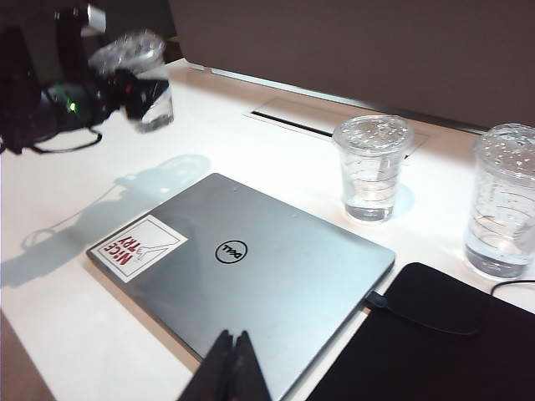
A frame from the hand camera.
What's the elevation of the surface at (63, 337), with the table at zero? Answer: 0.0 cm
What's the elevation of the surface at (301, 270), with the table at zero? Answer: 1.7 cm
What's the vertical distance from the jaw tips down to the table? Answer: 25.9 cm
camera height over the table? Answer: 34.4 cm
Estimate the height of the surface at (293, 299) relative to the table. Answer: 1.6 cm
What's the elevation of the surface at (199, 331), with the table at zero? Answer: 1.5 cm
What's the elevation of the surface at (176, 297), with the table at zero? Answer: 1.6 cm
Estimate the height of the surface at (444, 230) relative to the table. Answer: 0.0 cm
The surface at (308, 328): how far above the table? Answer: 1.5 cm
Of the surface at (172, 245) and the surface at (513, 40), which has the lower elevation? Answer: The surface at (172, 245)
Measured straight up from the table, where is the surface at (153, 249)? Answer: 1.7 cm
